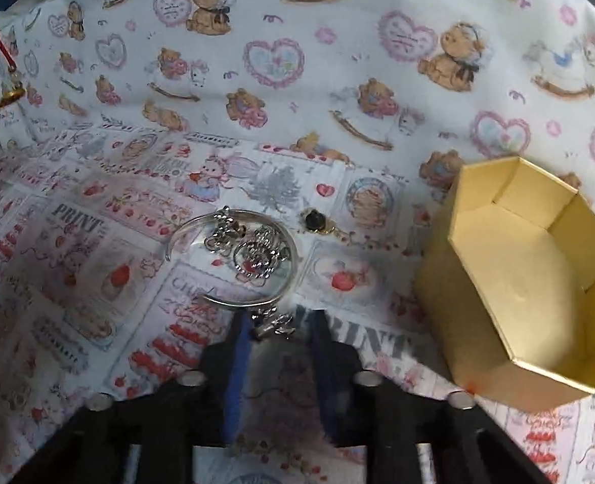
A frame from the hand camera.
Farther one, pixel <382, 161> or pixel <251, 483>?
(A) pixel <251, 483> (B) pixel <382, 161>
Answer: B
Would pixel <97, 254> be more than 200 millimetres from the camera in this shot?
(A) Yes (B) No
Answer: B
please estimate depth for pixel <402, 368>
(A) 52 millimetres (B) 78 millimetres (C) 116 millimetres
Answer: C
